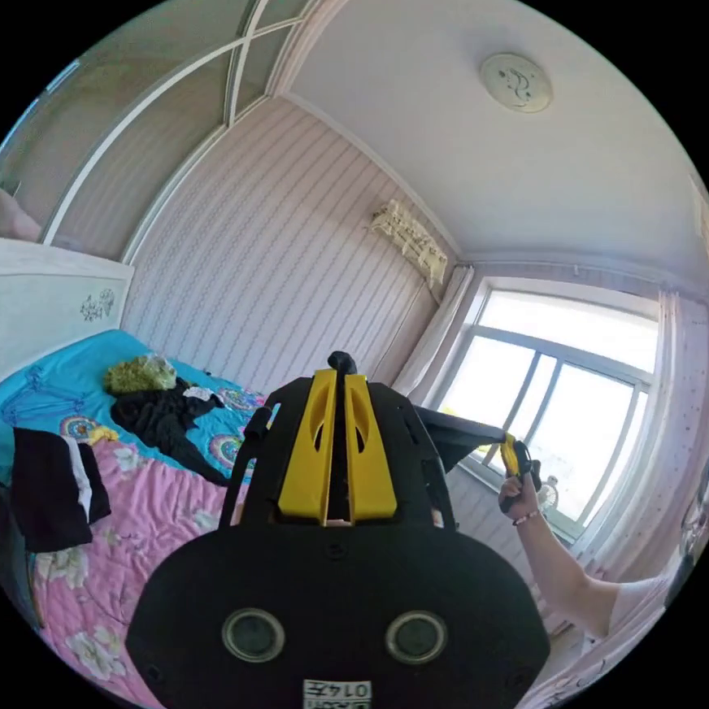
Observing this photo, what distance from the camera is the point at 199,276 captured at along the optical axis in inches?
81.50

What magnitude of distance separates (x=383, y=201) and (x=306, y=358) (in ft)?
7.675

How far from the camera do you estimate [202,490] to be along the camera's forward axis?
957 mm

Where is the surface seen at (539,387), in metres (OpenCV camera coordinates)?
(2.319, 0.370, 2.304)

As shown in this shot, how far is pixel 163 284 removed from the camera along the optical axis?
1.901 metres

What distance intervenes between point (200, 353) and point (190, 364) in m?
0.183

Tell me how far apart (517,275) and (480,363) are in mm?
1406

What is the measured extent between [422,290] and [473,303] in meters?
0.821

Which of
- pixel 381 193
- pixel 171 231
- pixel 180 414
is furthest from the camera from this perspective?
pixel 381 193

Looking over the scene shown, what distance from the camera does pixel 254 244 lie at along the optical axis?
7.311 ft

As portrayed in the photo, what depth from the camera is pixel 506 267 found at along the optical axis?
285.0cm

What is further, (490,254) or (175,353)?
(490,254)

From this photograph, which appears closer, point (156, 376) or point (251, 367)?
point (156, 376)

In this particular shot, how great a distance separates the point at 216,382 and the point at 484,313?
12.830 feet

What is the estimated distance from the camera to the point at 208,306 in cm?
220.6

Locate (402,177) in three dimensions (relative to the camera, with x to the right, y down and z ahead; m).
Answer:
(0.656, -2.356, 2.508)

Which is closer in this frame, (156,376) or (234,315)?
(156,376)

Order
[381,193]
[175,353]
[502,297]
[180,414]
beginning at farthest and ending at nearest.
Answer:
[502,297]
[381,193]
[175,353]
[180,414]

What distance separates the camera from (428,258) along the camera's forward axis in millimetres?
2939

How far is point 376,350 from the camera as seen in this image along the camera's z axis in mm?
3345

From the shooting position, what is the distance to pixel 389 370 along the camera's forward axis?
3.548m

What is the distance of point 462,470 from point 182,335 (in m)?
3.687

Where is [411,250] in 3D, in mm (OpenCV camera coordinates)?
(764, -1381, 2840)
